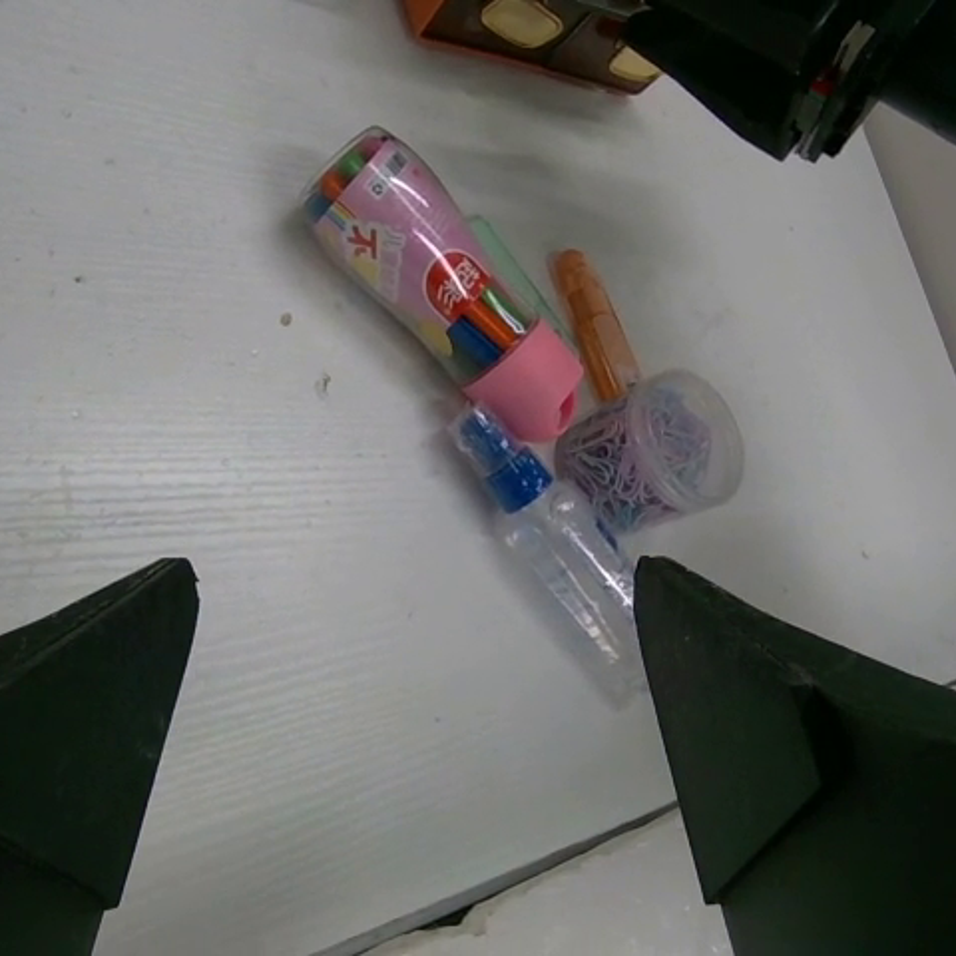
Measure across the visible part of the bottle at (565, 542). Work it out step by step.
Physical size ≈ 3.2 cm
Edge pixels: (528, 567), (598, 521)
Size in the image = √((598 - 528)² + (567 - 521)²) = 84 px
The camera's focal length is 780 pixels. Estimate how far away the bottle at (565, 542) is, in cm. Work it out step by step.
Depth = focal length × physical size / size in the image = 780 × 3.2 / 84 = 29.7 cm
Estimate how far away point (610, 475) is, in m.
0.317
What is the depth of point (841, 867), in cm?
7.2
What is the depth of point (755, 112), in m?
0.306
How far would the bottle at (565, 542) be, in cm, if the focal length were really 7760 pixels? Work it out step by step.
Depth = focal length × physical size / size in the image = 7760 × 3.2 / 84 = 295.6 cm
